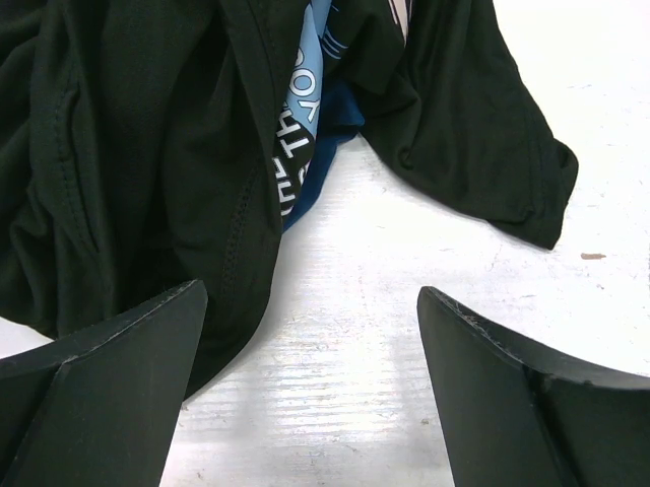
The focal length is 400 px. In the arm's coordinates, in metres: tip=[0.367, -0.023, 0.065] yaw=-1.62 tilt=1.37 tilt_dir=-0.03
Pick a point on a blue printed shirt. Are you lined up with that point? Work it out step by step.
Blue printed shirt: at (304, 133)
Spot straight below the gripper: (319, 333)
Error right in the picture ≈ -0.005 m
Error up in the picture ≈ 0.077 m
Picture right, in the arm's axes = (cos(yaw), sin(yaw)) = (cos(-1.62), sin(-1.62)) = (-0.049, -0.999)
Picture up, in the arm's axes = (-sin(yaw), cos(yaw)) = (0.999, -0.049)
Move = error right · picture right + error up · picture up = -0.005 · (-0.049, -0.999) + 0.077 · (0.999, -0.049) = (0.077, 0.001) m
Goal = tip + move = (0.367, -0.023) + (0.077, 0.001) = (0.444, -0.022) m
Distance to move = √(0.077² + 0.001²) = 0.077 m
Lined up (within 0.02 m)? 0.077 ≥ 0.02, so no
